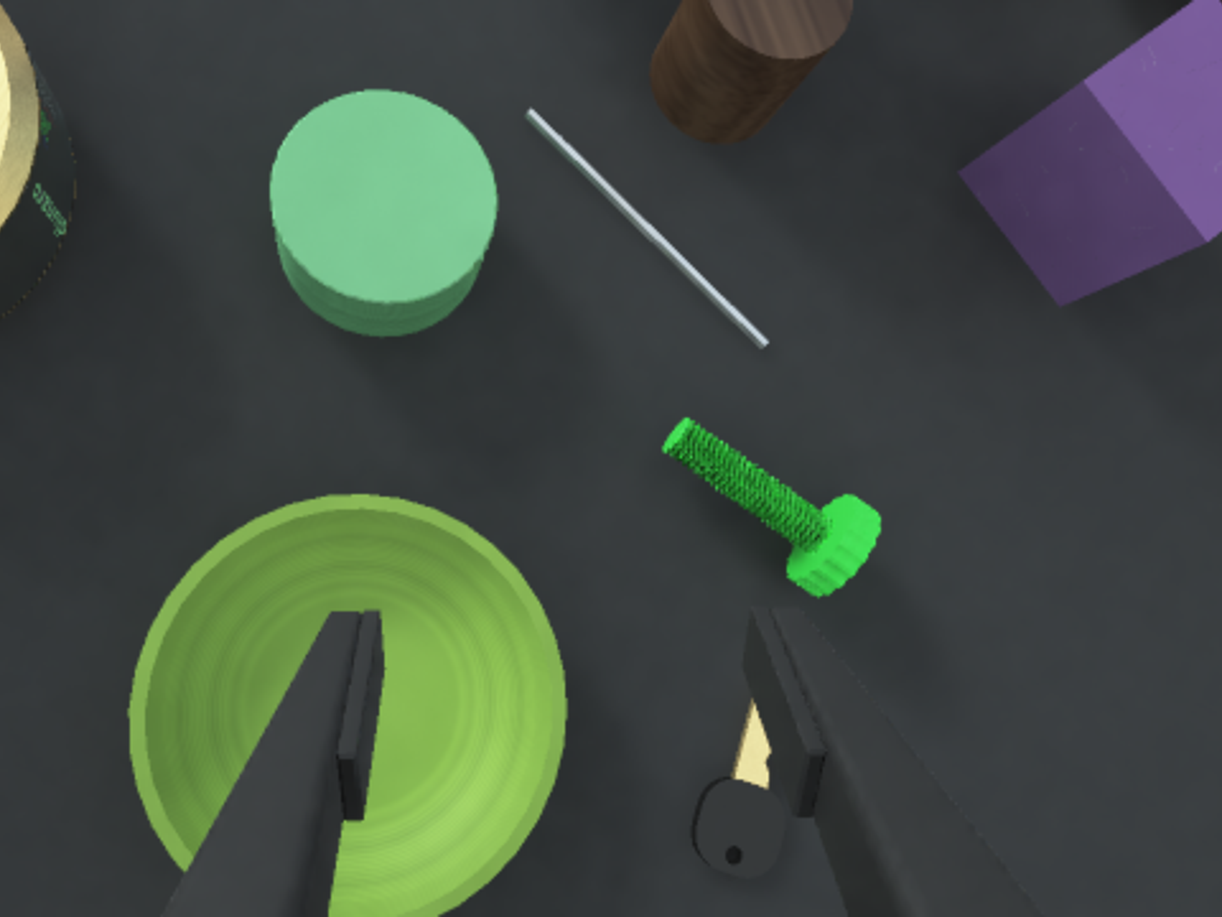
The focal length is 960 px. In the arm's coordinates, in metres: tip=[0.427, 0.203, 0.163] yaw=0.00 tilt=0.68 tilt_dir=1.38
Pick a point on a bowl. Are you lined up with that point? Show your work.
Bowl: at (436, 706)
Where the gripper would land, going straight down: (491, 631)
Error right in the image ≈ -0.012 m
Error up in the image ≈ -0.016 m
Image right, in the arm's axes = (cos(yaw), sin(yaw)) = (cos(0.00), sin(0.00)) = (1.000, 0.000)
Image up, in the arm's axes = (-sin(yaw), cos(yaw)) = (0.000, 1.000)
Move = error right · image right + error up · image up = -0.012 · (1.000, 0.000) + (-0.016) · (0.000, 1.000) = (-0.012, -0.016) m
New position = tip + move = (0.427, 0.203) + (-0.012, -0.016) = (0.415, 0.187) m
Length of the move = √((-0.012)² + (-0.016)²) = 0.02000 m
Lined up (within 0.02 m)? 0.02000 ≥ 0.02, so no
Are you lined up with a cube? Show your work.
Cube: at (1144, 156)
Where the gripper would land, going straight down: (491, 631)
Error right in the image ≈ 0.141 m
Error up in the image ≈ 0.103 m
Image right, in the arm's axes = (cos(yaw), sin(yaw)) = (cos(0.00), sin(0.00)) = (1.000, 0.000)
Image up, in the arm's axes = (-sin(yaw), cos(yaw)) = (0.000, 1.000)
Move = error right · image right + error up · image up = 0.141 · (1.000, 0.000) + 0.103 · (0.000, 1.000) = (0.141, 0.103) m
New position = tip + move = (0.427, 0.203) + (0.141, 0.103) = (0.568, 0.306) m
Length of the move = √(0.141² + 0.103²) = 0.175 m
Lined up (within 0.02 m)? 0.175 ≥ 0.02, so no
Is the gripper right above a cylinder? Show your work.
Cylinder: at (383, 212)
Where the gripper would land, going straight down: (491, 631)
Error right in the image ≈ -0.026 m
Error up in the image ≈ 0.088 m
Image right, in the arm's axes = (cos(yaw), sin(yaw)) = (cos(0.00), sin(0.00)) = (1.000, 0.000)
Image up, in the arm's axes = (-sin(yaw), cos(yaw)) = (0.000, 1.000)
Move = error right · image right + error up · image up = -0.026 · (1.000, 0.000) + 0.088 · (0.000, 1.000) = (-0.026, 0.088) m
New position = tip + move = (0.427, 0.203) + (-0.026, 0.088) = (0.401, 0.291) m
Length of the move = √((-0.026)² + 0.088²) = 0.092 m
Lined up (within 0.02 m)? 0.092 ≥ 0.02, so no
